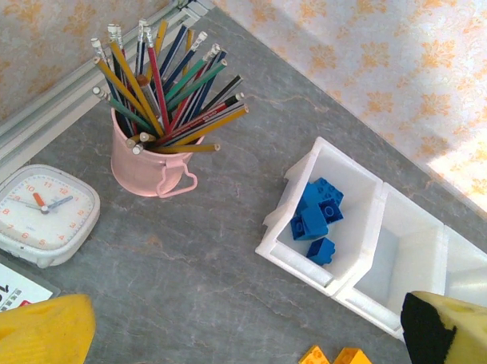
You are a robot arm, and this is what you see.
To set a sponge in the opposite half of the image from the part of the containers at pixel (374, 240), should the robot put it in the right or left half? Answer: Left
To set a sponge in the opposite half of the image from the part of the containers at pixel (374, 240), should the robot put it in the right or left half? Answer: Left
